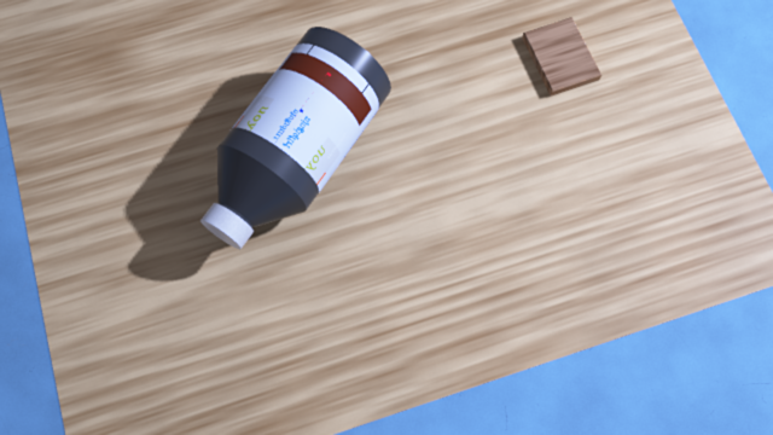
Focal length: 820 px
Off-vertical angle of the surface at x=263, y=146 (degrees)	88
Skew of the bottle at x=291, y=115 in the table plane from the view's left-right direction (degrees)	57
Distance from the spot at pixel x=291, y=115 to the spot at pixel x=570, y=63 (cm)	20.6
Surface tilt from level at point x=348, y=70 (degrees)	25
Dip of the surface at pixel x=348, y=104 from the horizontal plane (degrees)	47
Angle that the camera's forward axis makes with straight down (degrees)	20
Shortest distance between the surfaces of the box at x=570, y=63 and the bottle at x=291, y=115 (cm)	11.0
